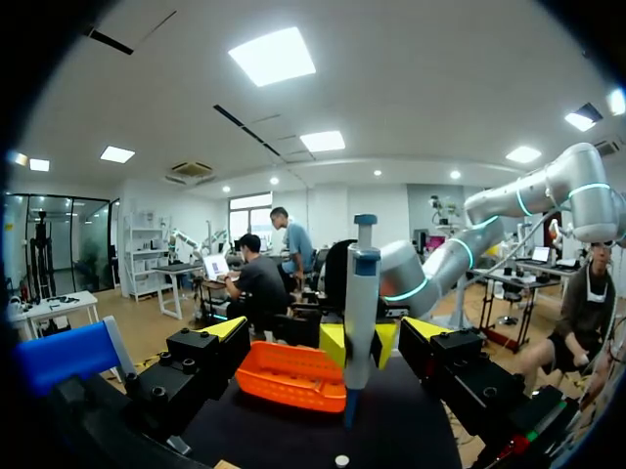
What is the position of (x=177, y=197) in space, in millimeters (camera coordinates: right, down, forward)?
(-3689, -1186, 4224)

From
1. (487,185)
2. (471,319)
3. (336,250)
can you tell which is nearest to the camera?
(336,250)

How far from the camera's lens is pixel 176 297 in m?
2.384

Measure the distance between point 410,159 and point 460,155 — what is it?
3.380 feet

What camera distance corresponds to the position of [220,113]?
1.847 meters

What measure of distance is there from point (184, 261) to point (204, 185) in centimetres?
196.1

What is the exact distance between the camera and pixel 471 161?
3.115 meters

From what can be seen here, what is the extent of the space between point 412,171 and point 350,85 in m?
2.929

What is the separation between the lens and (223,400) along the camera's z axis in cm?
35.3

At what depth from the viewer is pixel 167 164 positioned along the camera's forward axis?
2842mm

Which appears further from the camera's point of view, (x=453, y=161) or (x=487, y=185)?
(x=487, y=185)

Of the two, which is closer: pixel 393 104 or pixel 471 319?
pixel 393 104

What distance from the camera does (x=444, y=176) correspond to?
13.382ft

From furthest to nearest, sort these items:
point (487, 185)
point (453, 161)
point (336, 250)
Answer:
point (487, 185) → point (453, 161) → point (336, 250)

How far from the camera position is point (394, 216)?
5075mm

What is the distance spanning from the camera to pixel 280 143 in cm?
293.4

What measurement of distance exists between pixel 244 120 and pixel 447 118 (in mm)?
2595

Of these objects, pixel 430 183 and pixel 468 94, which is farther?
pixel 430 183

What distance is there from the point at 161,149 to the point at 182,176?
4.730ft

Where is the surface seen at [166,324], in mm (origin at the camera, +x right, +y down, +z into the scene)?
(-2184, 1123, 2129)

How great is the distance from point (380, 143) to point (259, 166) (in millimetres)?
2399

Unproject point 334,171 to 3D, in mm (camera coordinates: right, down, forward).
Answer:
(228, -1552, 4217)

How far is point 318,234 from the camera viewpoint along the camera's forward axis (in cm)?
534.1
